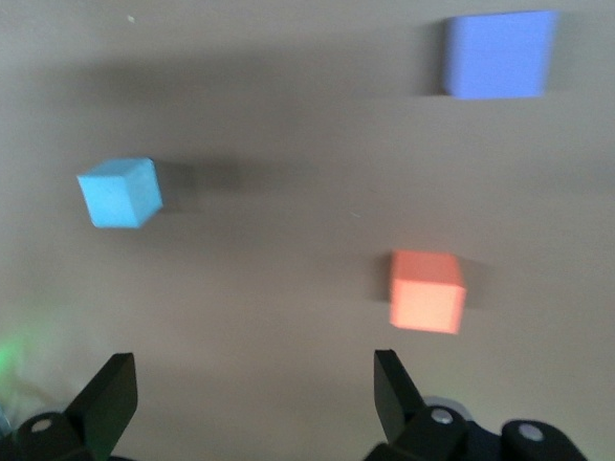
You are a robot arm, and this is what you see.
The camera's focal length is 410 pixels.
I'm aiming for the orange block located at (x=426, y=289): left or right from here?
Right.
In the end effector's frame, what displacement reaches the blue block located at (x=119, y=194) (m)?
Left 0.161 m, up 0.046 m, forward 0.279 m.
The purple block located at (x=499, y=55) — how far ahead of the fingertips along the approach axis (m)?
0.150 m.
The purple block located at (x=499, y=55) — left of the gripper or not?
No.
Homework: given the wrist camera view, must the robot's hand move up or down to point directly at the purple block located at (x=499, y=55)?
Up.
